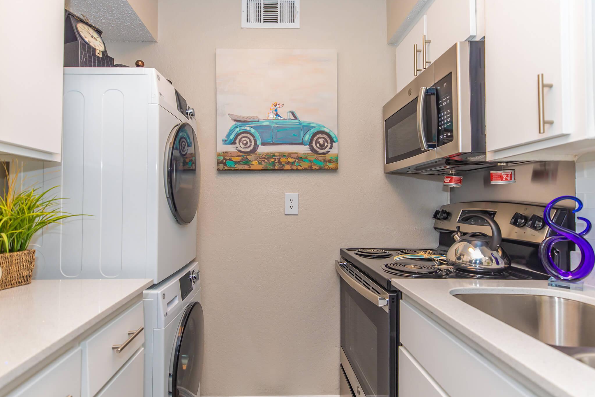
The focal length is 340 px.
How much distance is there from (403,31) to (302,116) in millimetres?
774

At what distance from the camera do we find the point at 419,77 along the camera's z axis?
1651 mm

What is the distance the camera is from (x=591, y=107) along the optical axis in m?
0.91

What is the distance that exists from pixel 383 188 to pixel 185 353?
150cm

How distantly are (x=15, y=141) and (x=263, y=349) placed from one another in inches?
67.2

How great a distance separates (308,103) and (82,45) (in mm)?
1228

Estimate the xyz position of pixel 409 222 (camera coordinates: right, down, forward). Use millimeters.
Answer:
(729, 160, 2216)

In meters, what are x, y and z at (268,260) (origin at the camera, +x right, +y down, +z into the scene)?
(-0.18, 0.39, 2.13)

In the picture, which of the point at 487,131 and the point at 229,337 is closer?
the point at 487,131

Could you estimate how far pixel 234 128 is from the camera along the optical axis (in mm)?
2086

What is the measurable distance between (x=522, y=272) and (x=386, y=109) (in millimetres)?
1166

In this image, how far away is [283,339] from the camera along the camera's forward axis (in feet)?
6.95

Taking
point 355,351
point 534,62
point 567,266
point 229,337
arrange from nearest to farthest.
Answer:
point 534,62 < point 567,266 < point 355,351 < point 229,337

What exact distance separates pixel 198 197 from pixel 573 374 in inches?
64.8

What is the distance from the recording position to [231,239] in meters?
2.11

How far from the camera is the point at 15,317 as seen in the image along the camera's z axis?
0.82m

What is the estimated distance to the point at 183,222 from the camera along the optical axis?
1.60 meters

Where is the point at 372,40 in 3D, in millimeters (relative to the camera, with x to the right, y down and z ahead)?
(485, -1025, 2212)

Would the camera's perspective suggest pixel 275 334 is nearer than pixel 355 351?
No

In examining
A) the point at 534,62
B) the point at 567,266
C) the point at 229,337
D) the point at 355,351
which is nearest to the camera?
the point at 534,62

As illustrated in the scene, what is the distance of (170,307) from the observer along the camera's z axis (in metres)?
1.40

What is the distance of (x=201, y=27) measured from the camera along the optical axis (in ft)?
7.00

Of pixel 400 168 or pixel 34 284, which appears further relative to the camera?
pixel 400 168
